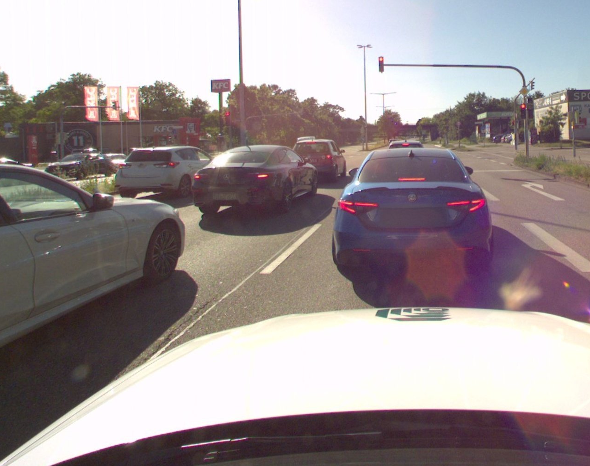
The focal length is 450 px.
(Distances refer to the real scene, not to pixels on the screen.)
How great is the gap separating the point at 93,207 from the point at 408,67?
2160 cm

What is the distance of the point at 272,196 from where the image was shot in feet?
31.3

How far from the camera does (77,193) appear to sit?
4410 mm

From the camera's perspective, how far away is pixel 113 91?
57.1 m

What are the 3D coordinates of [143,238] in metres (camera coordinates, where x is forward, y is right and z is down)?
(5.22, -1.46, 0.01)

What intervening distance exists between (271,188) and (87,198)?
16.0 feet

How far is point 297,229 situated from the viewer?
7.97 metres

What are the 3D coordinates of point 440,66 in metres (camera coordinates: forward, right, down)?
(22.29, 7.82, -8.77)

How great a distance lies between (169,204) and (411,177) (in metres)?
2.92

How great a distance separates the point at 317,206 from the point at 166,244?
5.38 meters

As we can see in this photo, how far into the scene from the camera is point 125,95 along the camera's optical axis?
191 ft

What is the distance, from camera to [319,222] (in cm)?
853

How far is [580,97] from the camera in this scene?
45717 millimetres

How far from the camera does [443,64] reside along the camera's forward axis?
72.9 ft

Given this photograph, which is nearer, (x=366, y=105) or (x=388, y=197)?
(x=388, y=197)

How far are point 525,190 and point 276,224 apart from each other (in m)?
7.69

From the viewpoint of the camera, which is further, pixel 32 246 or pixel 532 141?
pixel 532 141

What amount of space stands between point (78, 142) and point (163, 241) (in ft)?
252

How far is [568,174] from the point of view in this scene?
46.1ft

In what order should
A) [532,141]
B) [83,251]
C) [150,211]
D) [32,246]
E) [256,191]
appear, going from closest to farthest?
[32,246] < [83,251] < [150,211] < [256,191] < [532,141]

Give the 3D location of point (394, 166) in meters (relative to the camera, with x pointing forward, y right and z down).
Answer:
(4.66, 1.07, -0.68)

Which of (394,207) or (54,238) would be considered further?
(394,207)

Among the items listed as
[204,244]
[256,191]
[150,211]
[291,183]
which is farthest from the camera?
[291,183]
